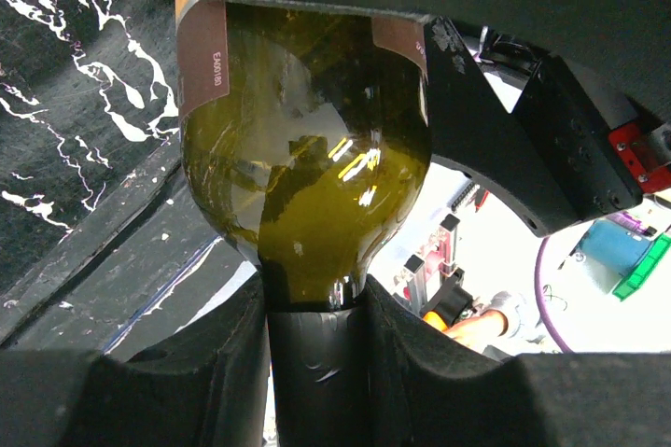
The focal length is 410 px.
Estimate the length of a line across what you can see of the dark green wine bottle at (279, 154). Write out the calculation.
True size ≈ 6.4 cm
Edge pixels: (184, 157), (430, 151)
Size in pixels = √((430 - 184)² + (157 - 151)²) = 246 px
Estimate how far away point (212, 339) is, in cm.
8.1
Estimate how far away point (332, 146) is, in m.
0.093
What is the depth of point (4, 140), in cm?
18.7
